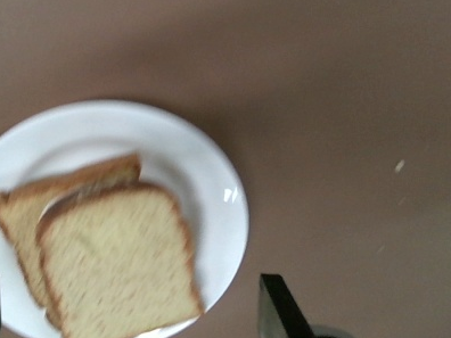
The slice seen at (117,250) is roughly eleven centimetres across.
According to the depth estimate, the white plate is thirty-two centimetres from the camera.
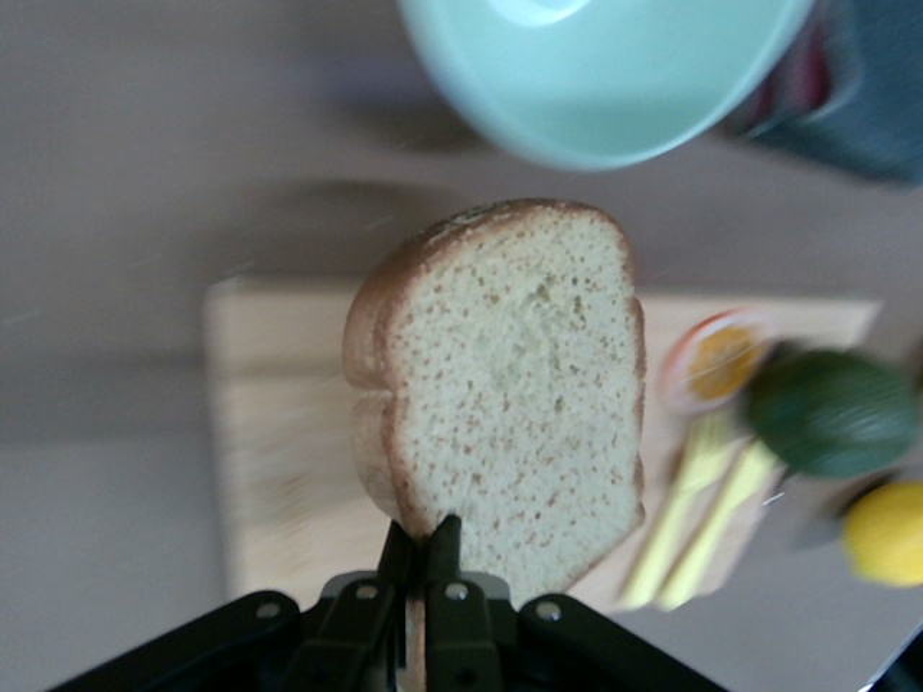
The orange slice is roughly six centimetres across.
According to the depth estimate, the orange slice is twenty-eight centimetres from the camera.
